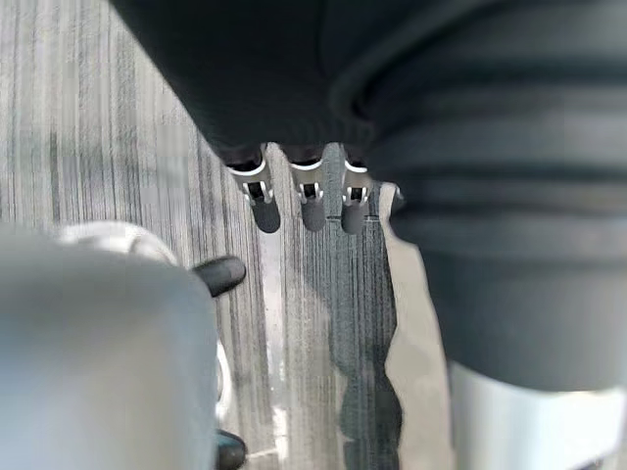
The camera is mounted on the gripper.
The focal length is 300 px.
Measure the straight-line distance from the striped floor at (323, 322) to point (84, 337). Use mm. Just about 482 millimeters.
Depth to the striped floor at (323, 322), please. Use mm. Roughly 591 millimeters from the viewpoint.
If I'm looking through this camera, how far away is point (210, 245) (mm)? I'd estimate 547 millimeters.
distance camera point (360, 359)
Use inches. That's 23.5 inches.
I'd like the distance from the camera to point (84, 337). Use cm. I'd estimate 13.8 centimeters.
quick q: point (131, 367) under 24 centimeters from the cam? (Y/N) Y.
